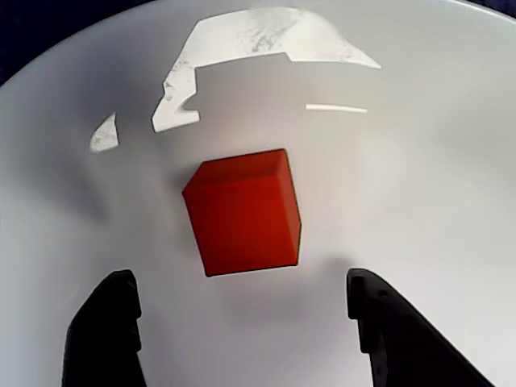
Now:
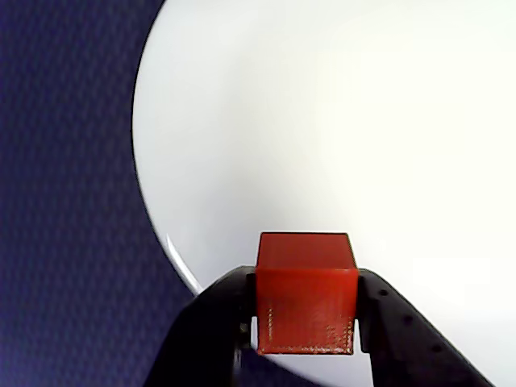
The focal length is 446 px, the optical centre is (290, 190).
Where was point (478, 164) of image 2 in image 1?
out of view
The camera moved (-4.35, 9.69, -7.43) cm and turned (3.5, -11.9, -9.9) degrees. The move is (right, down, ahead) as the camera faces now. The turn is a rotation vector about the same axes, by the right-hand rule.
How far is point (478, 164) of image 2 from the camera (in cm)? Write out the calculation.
Match in image 1: out of view, so can't triangulate
Depth ~ 18.7 cm
